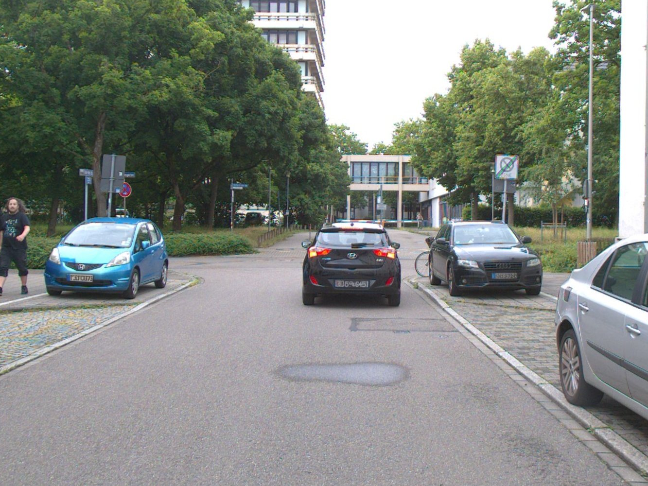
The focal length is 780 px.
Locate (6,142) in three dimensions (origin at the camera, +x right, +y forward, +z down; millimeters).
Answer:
(-15607, 39098, -4722)

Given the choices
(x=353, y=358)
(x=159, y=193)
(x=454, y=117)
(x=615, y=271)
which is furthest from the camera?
(x=159, y=193)

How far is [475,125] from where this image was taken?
172 ft

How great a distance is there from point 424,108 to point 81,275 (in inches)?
1798

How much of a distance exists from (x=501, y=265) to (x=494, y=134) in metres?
37.4

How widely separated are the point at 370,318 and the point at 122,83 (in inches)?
901

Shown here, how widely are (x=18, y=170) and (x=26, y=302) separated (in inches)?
1094

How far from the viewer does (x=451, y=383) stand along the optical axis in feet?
24.4

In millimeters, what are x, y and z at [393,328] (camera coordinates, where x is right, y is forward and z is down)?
(1004, 11299, 1167)

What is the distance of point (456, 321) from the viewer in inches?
477

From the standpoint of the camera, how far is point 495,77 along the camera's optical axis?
51.4 metres

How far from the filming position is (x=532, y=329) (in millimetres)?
11055

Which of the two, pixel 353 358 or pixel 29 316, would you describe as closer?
pixel 353 358

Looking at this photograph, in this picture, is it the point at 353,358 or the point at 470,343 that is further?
the point at 470,343

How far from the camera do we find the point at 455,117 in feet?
180

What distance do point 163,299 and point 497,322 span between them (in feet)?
23.7

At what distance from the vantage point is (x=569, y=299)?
22.1 ft

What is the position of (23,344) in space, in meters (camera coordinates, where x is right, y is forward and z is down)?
(-3.90, 10.39, 1.26)

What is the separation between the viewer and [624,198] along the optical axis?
17396mm

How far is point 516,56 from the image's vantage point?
50.9 meters

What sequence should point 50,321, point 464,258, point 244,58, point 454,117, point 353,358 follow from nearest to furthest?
point 353,358 < point 50,321 < point 464,258 < point 244,58 < point 454,117

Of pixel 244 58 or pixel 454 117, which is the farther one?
pixel 454 117

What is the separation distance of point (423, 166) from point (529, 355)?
4926 cm
